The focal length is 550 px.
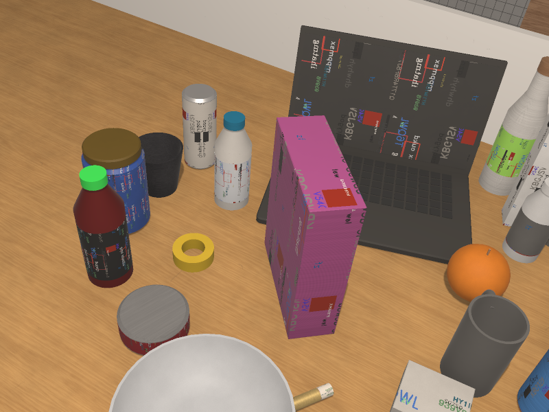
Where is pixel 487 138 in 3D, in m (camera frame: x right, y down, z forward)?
(0.422, -0.134, 1.091)

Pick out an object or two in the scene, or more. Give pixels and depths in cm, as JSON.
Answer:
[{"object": "laptop", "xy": [399, 132], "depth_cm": 92.8}, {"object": "bottle", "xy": [102, 229], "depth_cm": 64.8}, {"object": "can", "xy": [199, 125], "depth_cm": 85.0}, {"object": "cup", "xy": [165, 171], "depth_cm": 81.2}]

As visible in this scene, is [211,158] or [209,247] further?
[211,158]

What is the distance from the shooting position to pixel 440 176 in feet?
3.058

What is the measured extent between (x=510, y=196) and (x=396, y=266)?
23.3cm

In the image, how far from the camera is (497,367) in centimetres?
60.0

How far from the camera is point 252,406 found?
60.6 centimetres

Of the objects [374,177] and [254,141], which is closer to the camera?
[374,177]

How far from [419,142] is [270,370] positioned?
1.634 feet

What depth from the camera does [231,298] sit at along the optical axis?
2.369 feet

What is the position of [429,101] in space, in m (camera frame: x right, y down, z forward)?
(0.251, -0.169, 0.891)

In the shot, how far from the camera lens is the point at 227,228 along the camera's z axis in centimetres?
81.7

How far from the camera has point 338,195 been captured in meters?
0.558

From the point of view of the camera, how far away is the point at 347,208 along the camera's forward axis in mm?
544

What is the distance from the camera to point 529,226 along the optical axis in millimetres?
772

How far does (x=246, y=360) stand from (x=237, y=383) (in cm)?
2.7

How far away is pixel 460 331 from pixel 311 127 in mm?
285

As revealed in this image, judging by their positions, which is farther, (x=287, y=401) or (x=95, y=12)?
(x=95, y=12)
